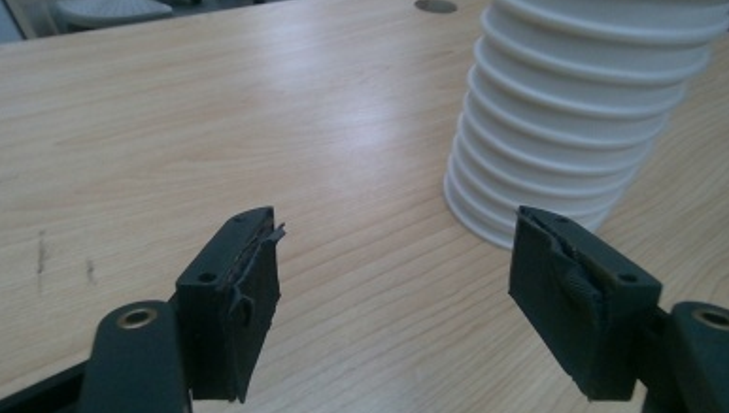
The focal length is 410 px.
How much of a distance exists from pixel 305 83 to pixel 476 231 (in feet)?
0.628

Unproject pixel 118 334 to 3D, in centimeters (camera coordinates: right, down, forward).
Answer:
(-3.8, 2.0, 6.1)

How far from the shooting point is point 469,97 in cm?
20.0

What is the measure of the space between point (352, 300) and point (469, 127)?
100mm

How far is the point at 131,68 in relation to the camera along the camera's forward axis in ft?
1.096

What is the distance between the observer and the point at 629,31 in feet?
0.447

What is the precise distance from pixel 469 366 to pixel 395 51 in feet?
0.972

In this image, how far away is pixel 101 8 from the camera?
160.4cm

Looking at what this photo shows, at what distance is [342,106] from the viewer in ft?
1.013

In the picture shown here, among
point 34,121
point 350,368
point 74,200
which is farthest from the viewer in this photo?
point 34,121

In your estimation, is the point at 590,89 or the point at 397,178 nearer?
the point at 590,89

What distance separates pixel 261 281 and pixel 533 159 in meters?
0.135

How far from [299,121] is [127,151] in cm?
11.4

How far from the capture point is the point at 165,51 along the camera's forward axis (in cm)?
35.9

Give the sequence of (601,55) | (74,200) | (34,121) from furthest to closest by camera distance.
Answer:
(34,121) > (74,200) > (601,55)

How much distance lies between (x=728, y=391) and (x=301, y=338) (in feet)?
0.482

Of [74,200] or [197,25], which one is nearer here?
[74,200]

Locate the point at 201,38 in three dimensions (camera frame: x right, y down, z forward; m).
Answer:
(-0.154, -0.158, 0.381)

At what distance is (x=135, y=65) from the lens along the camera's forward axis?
13.36 inches

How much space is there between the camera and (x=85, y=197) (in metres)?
0.226

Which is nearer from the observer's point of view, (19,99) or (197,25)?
(19,99)

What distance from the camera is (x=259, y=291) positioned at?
82 millimetres

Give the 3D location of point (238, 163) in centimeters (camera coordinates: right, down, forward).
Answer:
(-7.9, -2.7, 25.6)
